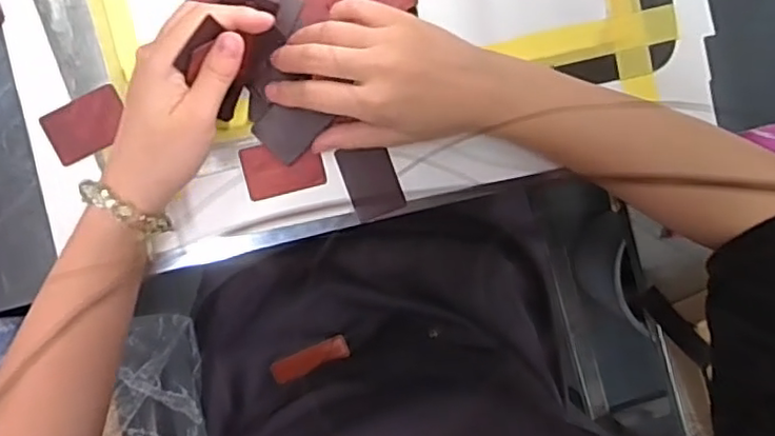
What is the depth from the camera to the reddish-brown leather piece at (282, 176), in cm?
43.1
